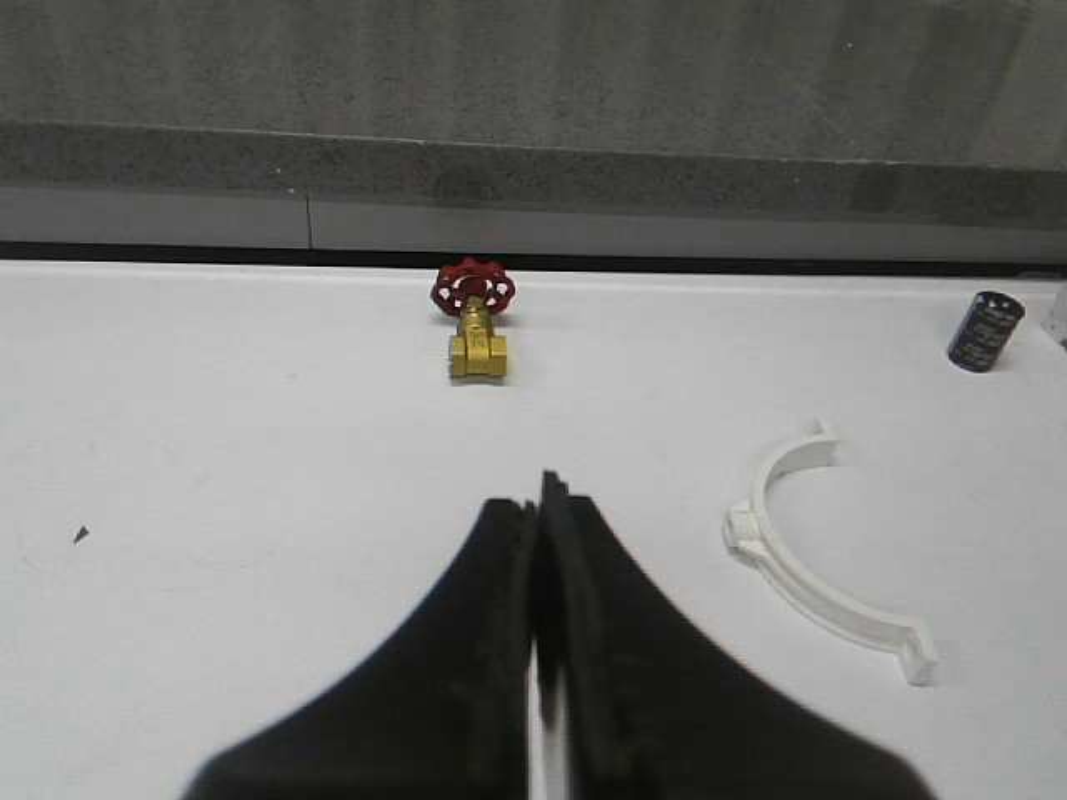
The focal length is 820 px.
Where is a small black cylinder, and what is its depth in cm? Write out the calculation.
Position in the image: (994, 312)
Opposite edges: (960, 367), (1005, 295)
Apparent size = sqrt((1005 - 960)**2 + (367 - 295)**2) = 85 px
Real size ~ 5.3 cm
Distance from the camera = focal length * real size / apparent size = 820 * 5.3 / 85 = 51.1 cm
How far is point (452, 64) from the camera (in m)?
0.62
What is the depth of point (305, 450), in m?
0.43
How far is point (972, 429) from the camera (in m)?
0.50
